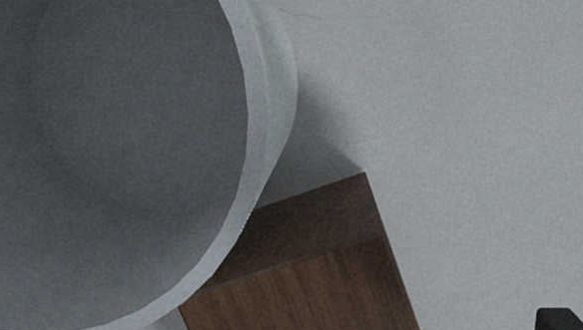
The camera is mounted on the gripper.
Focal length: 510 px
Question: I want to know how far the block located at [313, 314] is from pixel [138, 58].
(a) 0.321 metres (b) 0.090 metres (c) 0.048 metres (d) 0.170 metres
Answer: b

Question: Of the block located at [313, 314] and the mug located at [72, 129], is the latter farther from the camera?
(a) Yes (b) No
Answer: a

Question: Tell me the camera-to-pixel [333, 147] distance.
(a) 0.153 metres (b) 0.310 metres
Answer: a

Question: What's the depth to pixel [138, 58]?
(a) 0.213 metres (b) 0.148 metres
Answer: b

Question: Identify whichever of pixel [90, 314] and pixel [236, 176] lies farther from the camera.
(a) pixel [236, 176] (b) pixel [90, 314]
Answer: a

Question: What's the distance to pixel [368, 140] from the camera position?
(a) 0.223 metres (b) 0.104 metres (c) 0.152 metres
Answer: c

